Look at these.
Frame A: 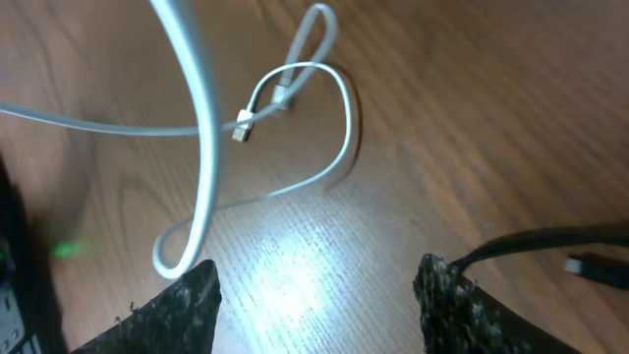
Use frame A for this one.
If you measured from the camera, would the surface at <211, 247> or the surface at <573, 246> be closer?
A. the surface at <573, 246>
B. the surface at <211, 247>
A.
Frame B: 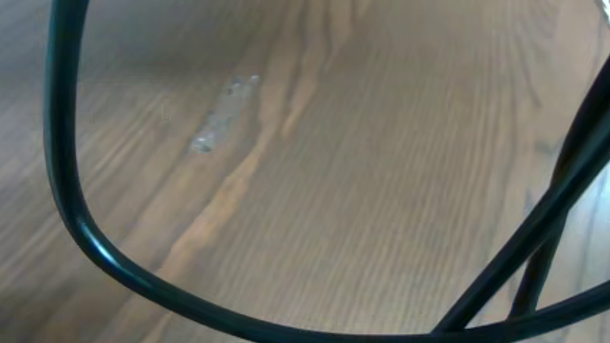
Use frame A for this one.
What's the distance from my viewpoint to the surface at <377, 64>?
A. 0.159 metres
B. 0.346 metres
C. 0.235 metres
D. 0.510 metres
C.
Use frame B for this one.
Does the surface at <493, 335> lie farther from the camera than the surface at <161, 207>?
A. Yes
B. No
B.
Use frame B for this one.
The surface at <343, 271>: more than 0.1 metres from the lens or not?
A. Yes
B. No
A.
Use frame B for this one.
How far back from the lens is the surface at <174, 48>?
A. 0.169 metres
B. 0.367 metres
B.
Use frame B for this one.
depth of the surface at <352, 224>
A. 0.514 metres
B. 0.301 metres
B.
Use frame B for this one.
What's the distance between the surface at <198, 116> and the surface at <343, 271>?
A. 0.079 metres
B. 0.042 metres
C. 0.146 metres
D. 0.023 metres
C.
